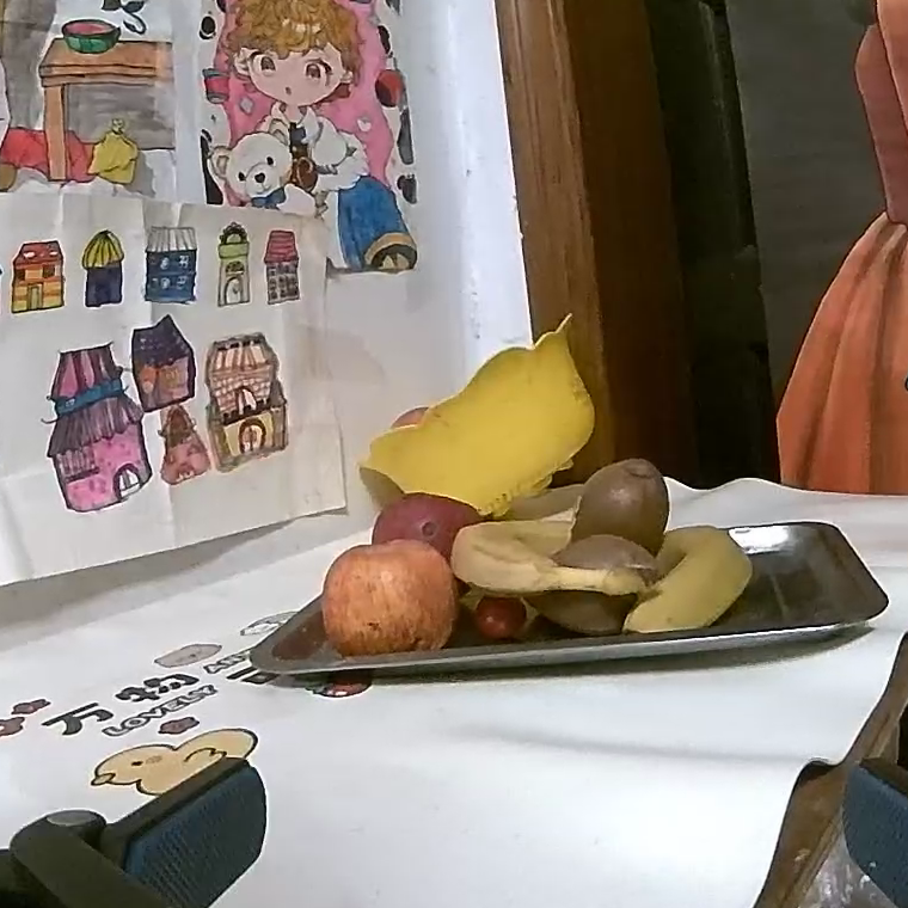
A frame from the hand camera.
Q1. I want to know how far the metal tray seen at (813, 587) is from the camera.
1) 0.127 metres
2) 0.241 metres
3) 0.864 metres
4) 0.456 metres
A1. 4)

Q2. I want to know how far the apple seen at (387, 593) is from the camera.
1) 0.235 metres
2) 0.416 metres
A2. 2)

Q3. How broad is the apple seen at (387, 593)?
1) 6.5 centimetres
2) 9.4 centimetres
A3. 1)

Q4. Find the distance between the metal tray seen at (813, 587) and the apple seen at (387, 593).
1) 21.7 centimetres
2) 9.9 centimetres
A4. 1)

